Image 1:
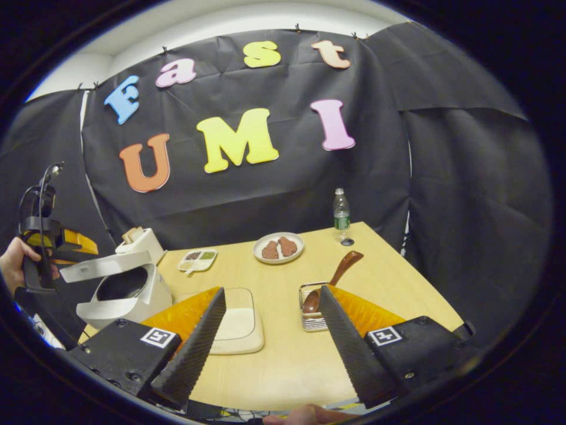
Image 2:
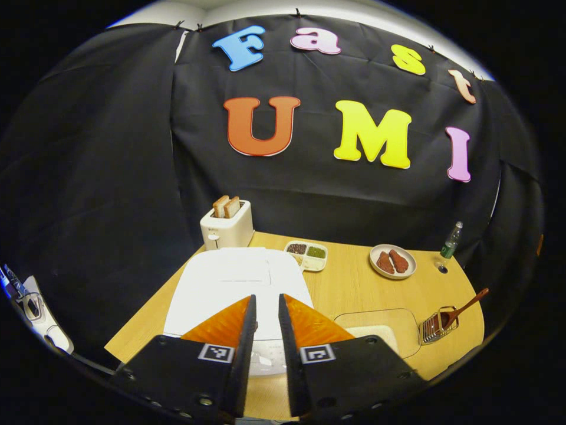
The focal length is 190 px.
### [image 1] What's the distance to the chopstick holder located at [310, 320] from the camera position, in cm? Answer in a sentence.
Along the camera's viewing axis, the chopstick holder located at [310, 320] is 35.0 cm out.

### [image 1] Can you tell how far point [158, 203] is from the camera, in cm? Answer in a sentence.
Measured from the camera, point [158, 203] is 81.5 cm away.

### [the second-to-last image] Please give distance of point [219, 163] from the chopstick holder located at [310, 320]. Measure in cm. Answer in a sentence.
The chopstick holder located at [310, 320] lies at a distance from point [219, 163] of about 79.7 cm.

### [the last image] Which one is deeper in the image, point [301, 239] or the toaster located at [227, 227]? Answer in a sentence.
For the toaster located at [227, 227] versus point [301, 239], the deeper object is point [301, 239].

